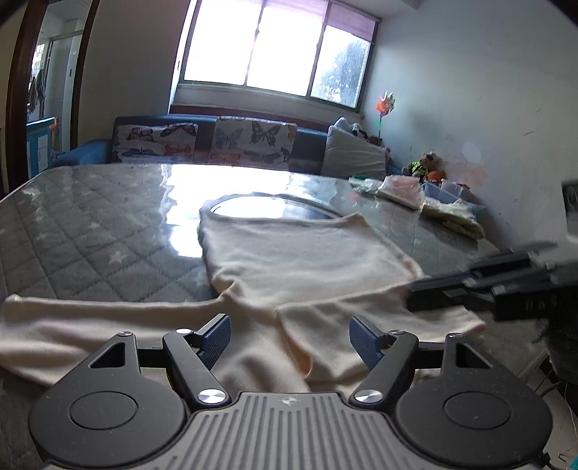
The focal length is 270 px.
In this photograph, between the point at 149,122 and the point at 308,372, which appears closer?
the point at 308,372

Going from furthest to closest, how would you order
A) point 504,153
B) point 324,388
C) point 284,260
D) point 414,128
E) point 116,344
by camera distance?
point 414,128, point 504,153, point 284,260, point 324,388, point 116,344

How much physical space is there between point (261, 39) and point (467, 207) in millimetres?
2686

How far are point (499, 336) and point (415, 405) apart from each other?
1.077ft

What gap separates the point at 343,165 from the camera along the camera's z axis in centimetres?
205.8

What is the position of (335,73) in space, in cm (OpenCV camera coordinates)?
(51.4, -209.2, 256.0)

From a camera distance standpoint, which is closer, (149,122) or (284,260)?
(284,260)

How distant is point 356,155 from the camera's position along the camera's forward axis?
2083mm

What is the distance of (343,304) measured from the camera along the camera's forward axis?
245mm

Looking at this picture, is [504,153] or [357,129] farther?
[357,129]

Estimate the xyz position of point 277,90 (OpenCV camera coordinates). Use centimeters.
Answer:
(-13.5, -172.1, 245.3)

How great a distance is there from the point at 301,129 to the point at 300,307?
2087 millimetres

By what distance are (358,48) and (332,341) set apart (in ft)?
11.312

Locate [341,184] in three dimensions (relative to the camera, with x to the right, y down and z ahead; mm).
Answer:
(146, -200, 740)

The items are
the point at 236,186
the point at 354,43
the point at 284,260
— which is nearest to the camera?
the point at 284,260

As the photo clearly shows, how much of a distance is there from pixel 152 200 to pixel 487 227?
1987 mm

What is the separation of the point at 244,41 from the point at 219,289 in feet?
9.617

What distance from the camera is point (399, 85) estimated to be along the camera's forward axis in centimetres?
219.4

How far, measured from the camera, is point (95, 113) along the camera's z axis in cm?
143.9

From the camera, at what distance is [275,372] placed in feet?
0.548

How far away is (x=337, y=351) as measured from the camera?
7.82 inches

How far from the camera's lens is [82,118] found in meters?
1.408

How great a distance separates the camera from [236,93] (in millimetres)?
2276
